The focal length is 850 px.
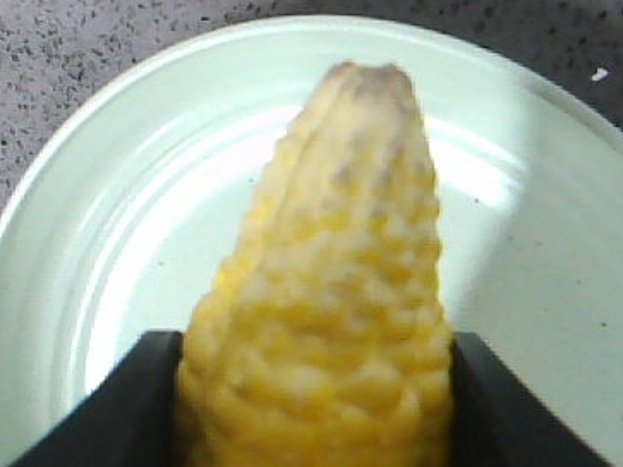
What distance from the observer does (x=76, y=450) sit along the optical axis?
0.286ft

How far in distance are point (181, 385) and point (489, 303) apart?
90 millimetres

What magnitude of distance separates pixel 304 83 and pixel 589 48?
6.0 centimetres

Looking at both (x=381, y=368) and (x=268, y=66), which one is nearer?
(x=381, y=368)

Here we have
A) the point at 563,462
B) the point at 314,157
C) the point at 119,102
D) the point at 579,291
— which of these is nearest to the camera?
the point at 563,462

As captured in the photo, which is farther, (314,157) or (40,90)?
(40,90)

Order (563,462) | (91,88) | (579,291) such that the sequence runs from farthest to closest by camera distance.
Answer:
(91,88) > (579,291) > (563,462)

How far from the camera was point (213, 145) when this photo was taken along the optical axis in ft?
0.666

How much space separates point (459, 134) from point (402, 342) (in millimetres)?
77

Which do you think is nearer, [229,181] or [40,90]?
[229,181]

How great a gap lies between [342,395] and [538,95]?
0.079m

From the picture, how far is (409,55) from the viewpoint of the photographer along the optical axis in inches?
6.50

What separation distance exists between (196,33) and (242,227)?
0.121 metres

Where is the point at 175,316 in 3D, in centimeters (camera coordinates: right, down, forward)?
(-3.5, 2.1, 22.0)

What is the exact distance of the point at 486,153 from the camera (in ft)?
0.559

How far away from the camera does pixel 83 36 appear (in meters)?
0.239

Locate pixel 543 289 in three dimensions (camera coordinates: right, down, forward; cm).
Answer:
(4.7, 1.1, 17.5)

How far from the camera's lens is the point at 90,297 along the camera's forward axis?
22.8cm

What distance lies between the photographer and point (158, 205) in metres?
0.215

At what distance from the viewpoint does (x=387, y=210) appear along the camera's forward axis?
0.104m

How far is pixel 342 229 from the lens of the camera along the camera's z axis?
10.3 centimetres

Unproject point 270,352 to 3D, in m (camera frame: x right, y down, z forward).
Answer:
(-0.005, 0.014, 0.102)
